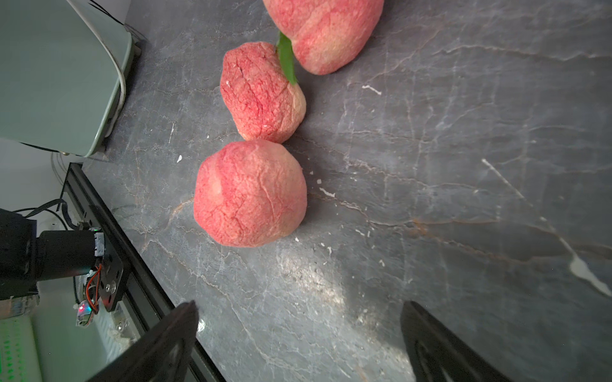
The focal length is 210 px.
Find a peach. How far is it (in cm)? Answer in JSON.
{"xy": [249, 201], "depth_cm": 11.8}
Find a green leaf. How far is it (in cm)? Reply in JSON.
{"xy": [283, 46], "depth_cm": 13.7}
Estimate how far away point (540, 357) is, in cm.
9.4
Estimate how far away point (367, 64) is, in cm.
15.4
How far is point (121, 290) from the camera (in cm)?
29.0
